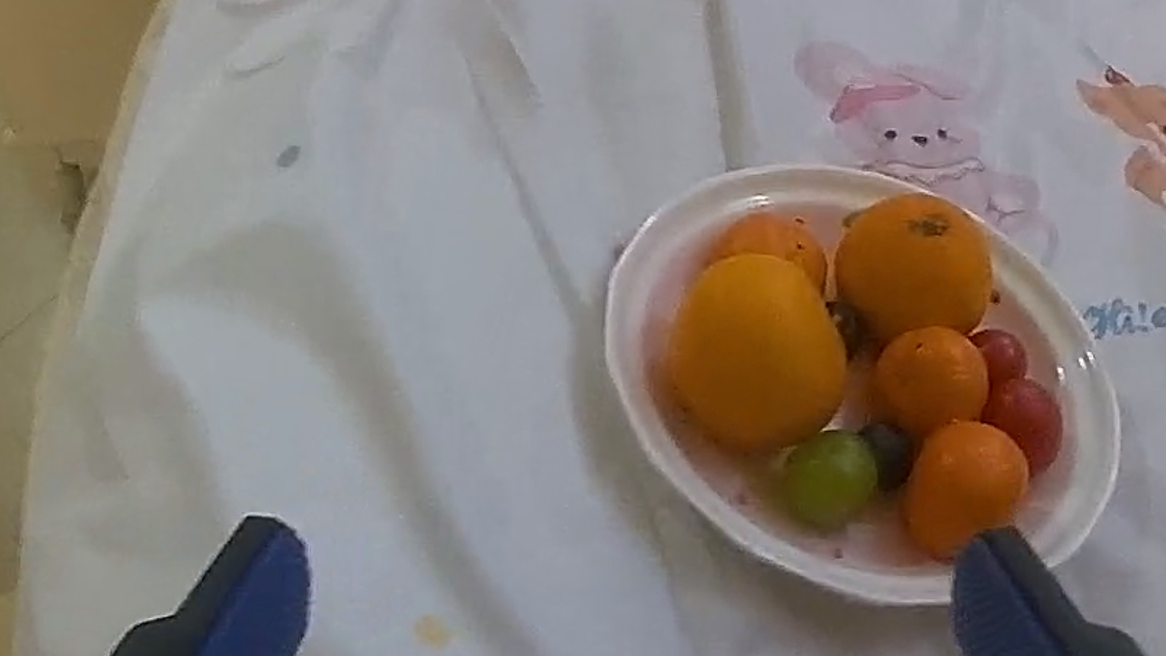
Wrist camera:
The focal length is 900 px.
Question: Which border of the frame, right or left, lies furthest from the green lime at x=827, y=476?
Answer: left

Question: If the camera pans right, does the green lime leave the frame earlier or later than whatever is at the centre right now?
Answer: later

